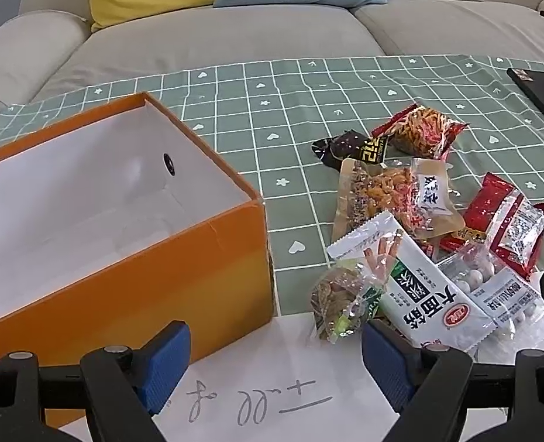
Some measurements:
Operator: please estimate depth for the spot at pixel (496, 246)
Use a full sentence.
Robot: In this image, the depth of the spot at pixel (496, 246) is roughly 34.6 centimetres.
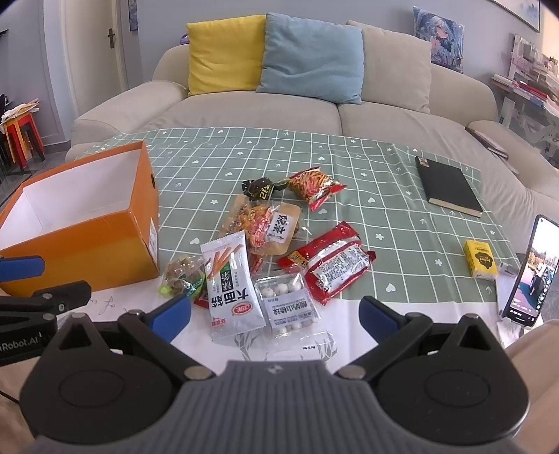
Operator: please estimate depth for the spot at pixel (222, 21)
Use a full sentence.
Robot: In this image, the depth of the spot at pixel (222, 21) is roughly 89.3 centimetres.
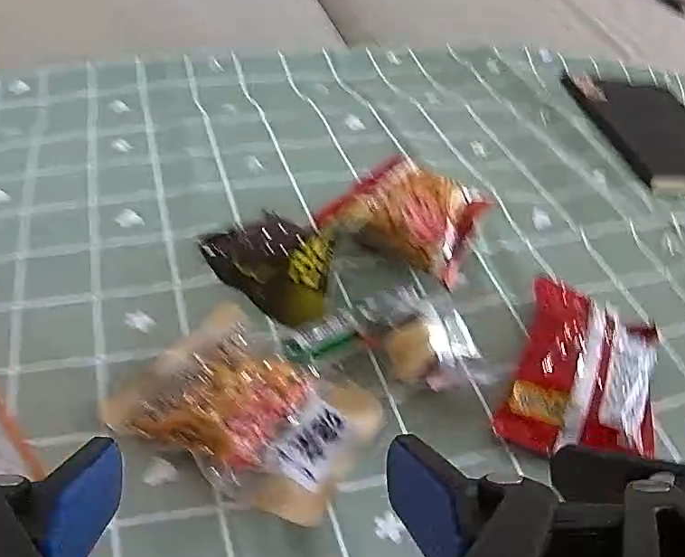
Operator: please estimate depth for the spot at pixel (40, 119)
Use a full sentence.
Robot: In this image, the depth of the spot at pixel (40, 119) is roughly 52.2 centimetres.
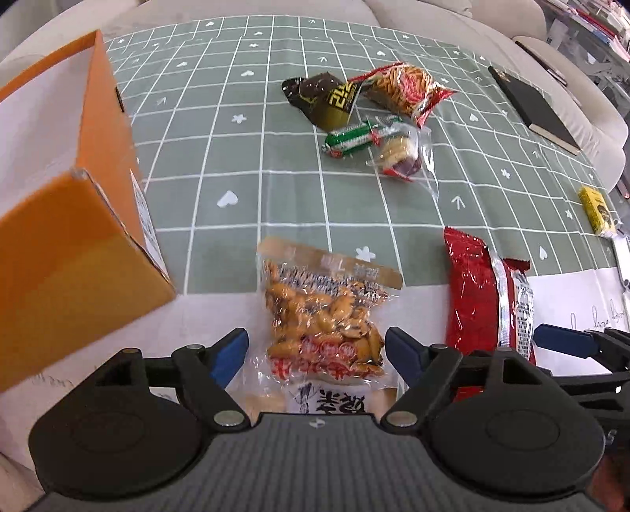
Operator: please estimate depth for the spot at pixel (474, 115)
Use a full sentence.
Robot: In this image, the depth of the spot at pixel (474, 115) is roughly 31.0 centimetres.
